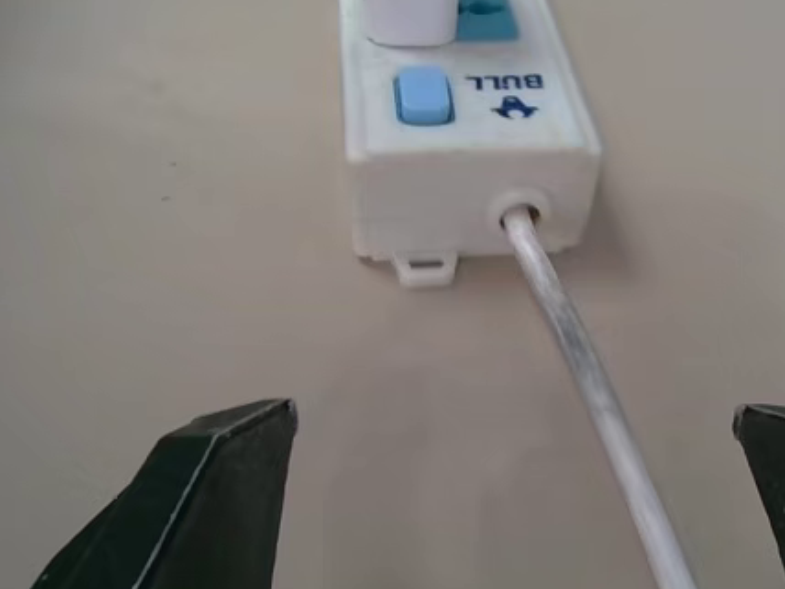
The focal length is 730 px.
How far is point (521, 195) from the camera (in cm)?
18.0
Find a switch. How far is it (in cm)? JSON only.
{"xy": [422, 94], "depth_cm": 17.3}
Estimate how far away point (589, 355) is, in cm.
15.9
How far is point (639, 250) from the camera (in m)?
0.211
